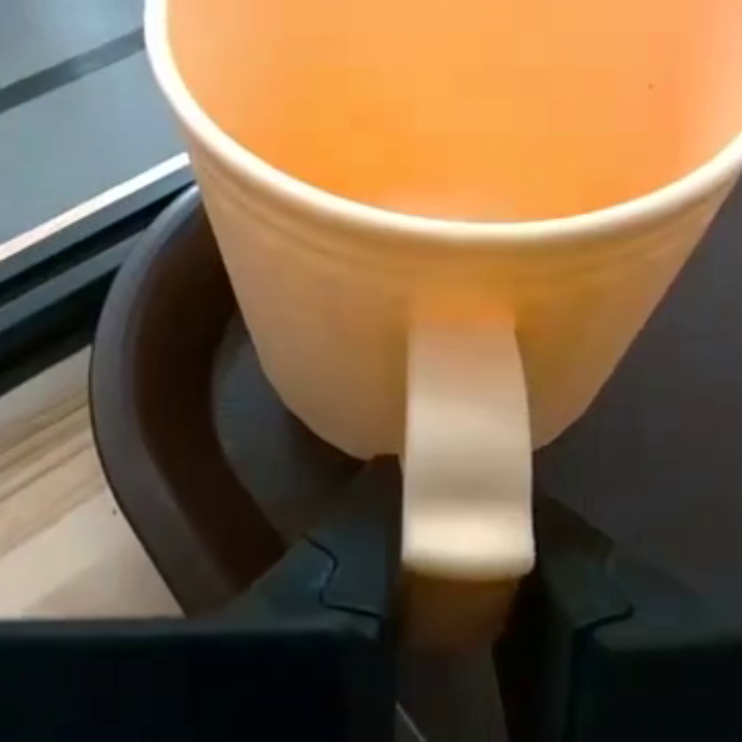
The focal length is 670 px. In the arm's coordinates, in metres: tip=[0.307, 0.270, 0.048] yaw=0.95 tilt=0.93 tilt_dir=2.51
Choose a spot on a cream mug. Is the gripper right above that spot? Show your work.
Cream mug: at (473, 157)
Spot straight below the gripper: (449, 493)
Gap right in the image ≈ 0.010 m
Gap up in the image ≈ 0.084 m
Image right, in the arm's axes = (cos(yaw), sin(yaw)) = (cos(0.95), sin(0.95)) = (0.582, 0.813)
Image up, in the arm's axes = (-sin(yaw), cos(yaw)) = (-0.813, 0.582)
Move = gap right × image right + gap up × image up = 0.010 × (0.582, 0.813) + 0.084 × (-0.813, 0.582) = (-0.062, 0.057) m
Target = tip + move = (0.307, 0.270) + (-0.062, 0.057) = (0.245, 0.327) m
Distance to move = √((-0.062)² + 0.057²) = 0.084 m
Lined up (within 0.02 m)? 0.084 ≥ 0.02, so no
